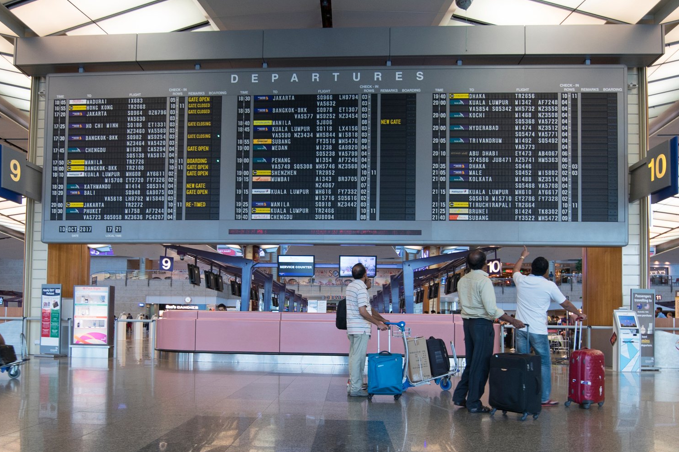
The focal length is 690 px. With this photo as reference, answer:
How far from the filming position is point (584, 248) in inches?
459

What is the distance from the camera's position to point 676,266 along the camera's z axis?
58890 millimetres

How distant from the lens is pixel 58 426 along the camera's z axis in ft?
16.8

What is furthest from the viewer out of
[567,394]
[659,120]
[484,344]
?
[659,120]

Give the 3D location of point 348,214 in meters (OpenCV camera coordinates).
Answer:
(0.13, -0.17, 9.84)

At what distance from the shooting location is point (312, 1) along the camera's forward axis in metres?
10.4

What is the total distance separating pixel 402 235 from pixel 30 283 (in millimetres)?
6831

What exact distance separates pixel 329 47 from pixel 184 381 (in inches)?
212

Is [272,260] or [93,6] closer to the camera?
[93,6]

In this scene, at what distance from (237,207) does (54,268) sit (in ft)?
14.2

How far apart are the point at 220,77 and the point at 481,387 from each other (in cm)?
610

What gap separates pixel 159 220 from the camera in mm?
9990

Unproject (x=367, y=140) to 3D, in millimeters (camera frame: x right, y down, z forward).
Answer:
(405, -1246, 9951)

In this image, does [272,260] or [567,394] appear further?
[272,260]

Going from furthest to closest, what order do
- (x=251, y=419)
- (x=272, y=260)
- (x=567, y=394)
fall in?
1. (x=272, y=260)
2. (x=567, y=394)
3. (x=251, y=419)

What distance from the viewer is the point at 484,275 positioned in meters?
6.73

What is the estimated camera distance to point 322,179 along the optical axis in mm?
9904

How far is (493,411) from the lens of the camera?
20.9ft

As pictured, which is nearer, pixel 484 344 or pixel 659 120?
pixel 484 344

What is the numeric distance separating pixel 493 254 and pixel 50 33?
20.2 m

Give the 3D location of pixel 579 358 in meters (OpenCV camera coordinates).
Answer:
(2.37, 1.31, 6.89)

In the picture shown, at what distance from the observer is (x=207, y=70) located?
1034cm

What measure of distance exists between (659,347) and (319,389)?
7.12 metres
